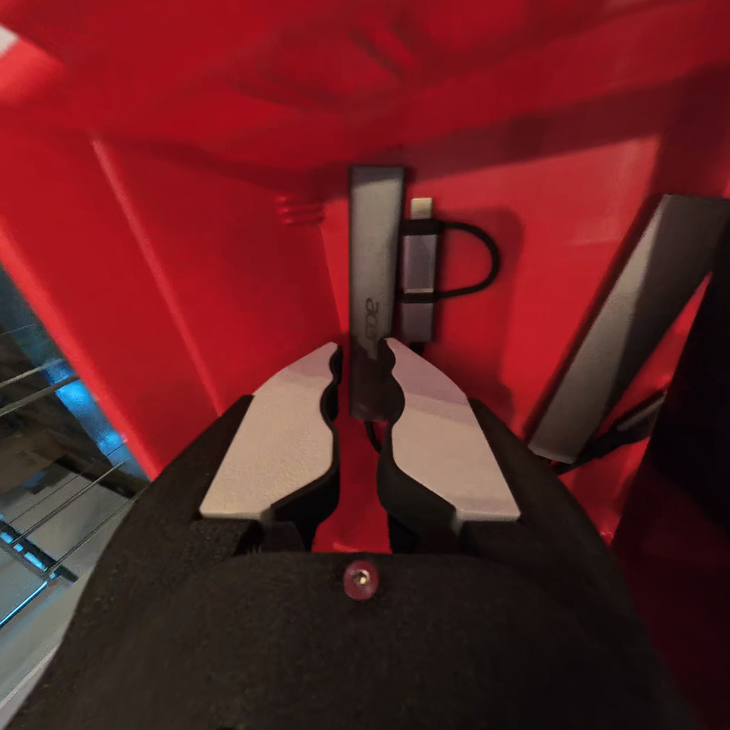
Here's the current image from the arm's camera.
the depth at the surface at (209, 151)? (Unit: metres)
0.090 m
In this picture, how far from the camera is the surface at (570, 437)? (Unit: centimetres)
12.6 cm
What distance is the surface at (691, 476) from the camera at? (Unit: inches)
3.7 in
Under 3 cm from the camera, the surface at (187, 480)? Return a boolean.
false
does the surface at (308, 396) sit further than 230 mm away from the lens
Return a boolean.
false
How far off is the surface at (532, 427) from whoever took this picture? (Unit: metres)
0.137 m
